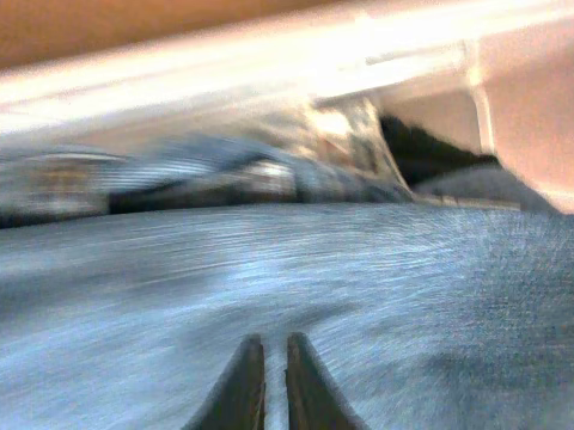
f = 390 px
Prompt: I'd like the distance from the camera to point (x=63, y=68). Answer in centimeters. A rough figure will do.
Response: ~20 centimeters

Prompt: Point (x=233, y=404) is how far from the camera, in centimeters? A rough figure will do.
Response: ~6 centimeters

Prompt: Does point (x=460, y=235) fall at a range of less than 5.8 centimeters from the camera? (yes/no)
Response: No

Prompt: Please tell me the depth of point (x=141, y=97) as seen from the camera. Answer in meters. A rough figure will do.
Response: ~0.21 meters

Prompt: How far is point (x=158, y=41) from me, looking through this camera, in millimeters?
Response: ~210 millimeters

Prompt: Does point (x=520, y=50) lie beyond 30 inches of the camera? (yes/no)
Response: No

